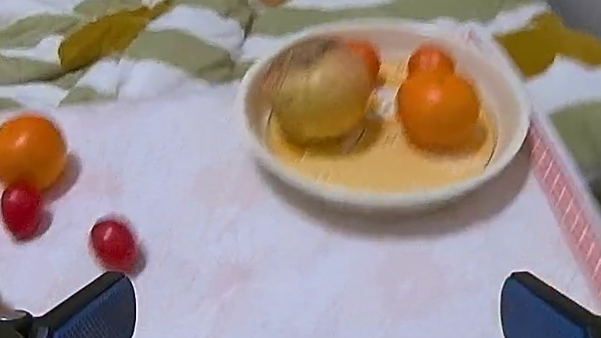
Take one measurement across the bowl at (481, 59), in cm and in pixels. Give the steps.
Actual size ≈ 19.6 cm
Opposite edges: (240, 115), (529, 115)
Apparent size = 529 − 240 = 289 px
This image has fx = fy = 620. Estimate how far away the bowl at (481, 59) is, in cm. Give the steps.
Distance = focal length × actual size ÷ apparent size = 620 × 19.6 ÷ 289 = 42.0 cm
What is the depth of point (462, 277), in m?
0.34
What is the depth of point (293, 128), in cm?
40.0
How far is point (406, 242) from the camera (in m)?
0.36
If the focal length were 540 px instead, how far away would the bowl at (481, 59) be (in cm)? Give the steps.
Distance = focal length × actual size ÷ apparent size = 540 × 19.6 ÷ 289 = 36.6 cm
